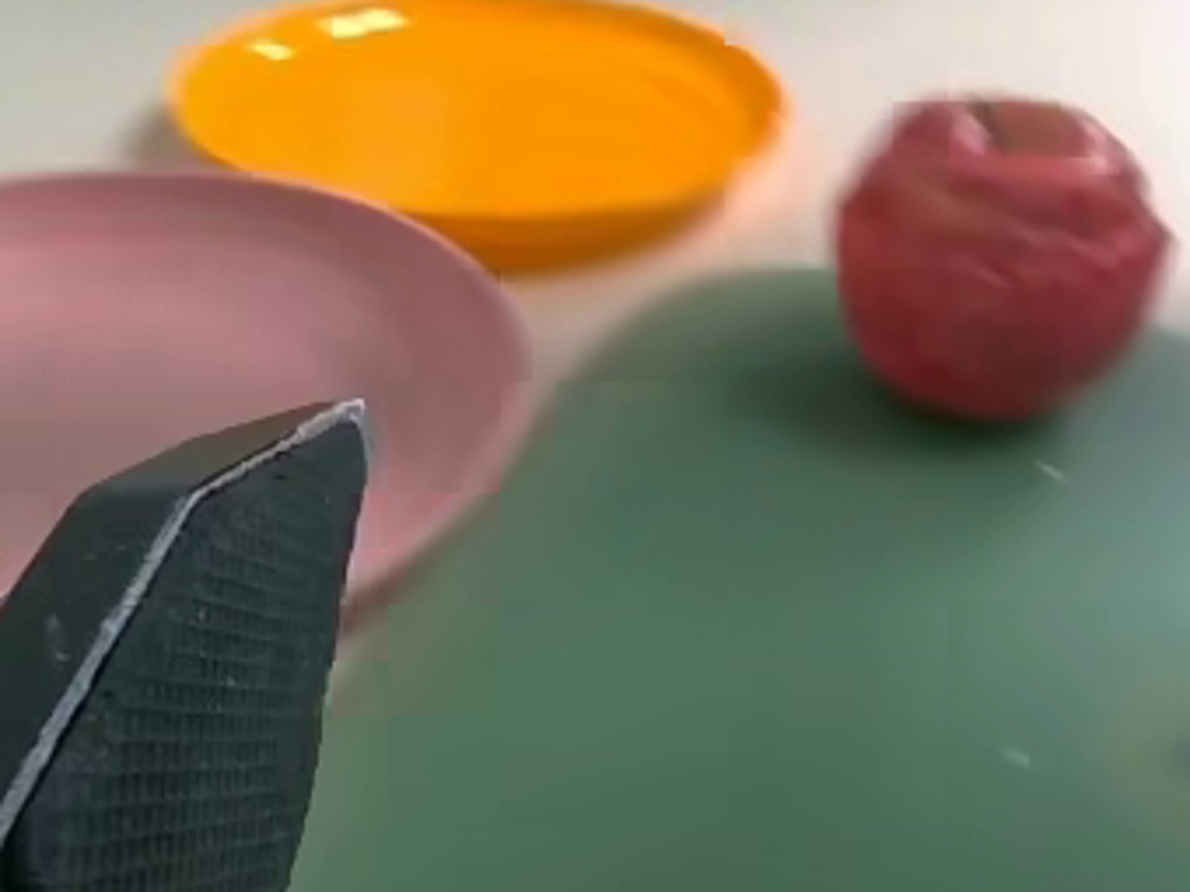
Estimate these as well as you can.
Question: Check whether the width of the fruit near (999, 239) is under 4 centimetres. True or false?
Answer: false

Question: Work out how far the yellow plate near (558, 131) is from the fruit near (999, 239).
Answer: 21.6 centimetres

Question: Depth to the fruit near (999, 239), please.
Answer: 29.0 centimetres

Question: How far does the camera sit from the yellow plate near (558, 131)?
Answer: 46.7 centimetres

